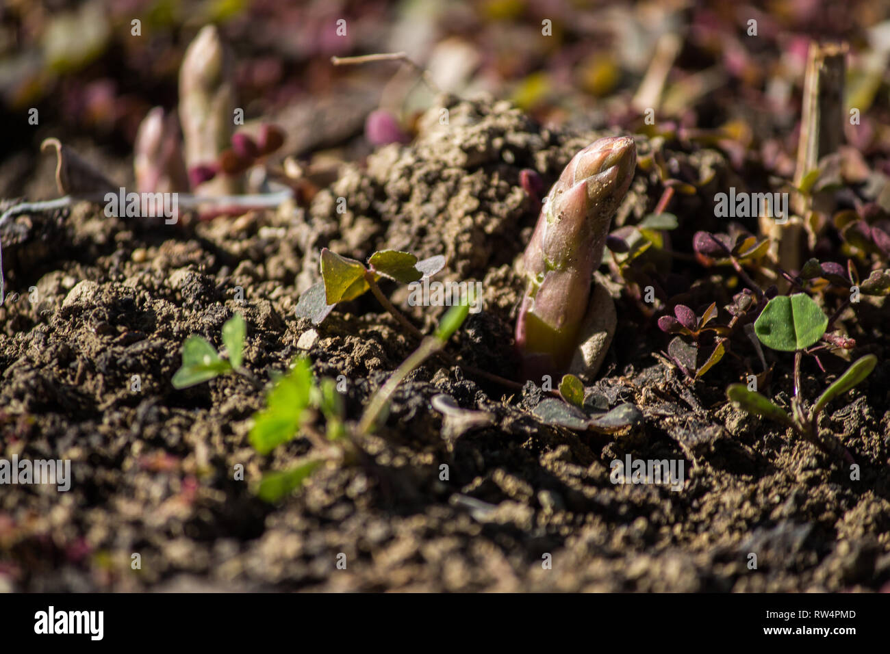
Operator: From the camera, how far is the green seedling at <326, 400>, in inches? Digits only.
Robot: 8.4
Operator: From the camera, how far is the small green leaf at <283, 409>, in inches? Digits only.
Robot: 8.0
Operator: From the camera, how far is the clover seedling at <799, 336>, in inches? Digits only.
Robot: 9.6
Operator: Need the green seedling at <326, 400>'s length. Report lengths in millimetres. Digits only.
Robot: 52
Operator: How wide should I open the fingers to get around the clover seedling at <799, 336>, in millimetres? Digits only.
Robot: 33
